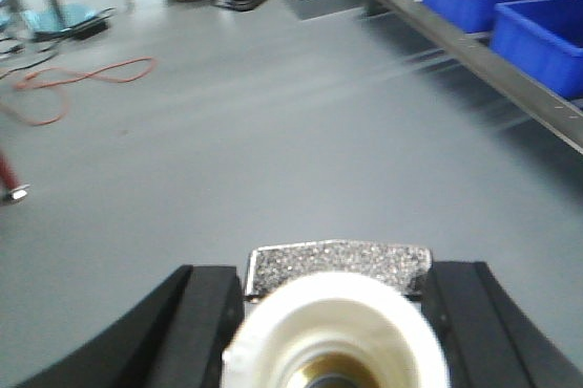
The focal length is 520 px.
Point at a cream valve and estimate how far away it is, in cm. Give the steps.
Pixel: (316, 323)
Edge pixels: (227, 347), (441, 347)
Size in the image = 441 − 227 = 214 px
Physical size ≈ 4.6 cm
Distance from the camera = focal length × physical size ÷ size in the image = 520 × 4.6 ÷ 214 = 11.2 cm
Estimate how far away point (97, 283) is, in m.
1.485
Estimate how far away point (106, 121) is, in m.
2.075
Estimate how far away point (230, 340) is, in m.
0.122
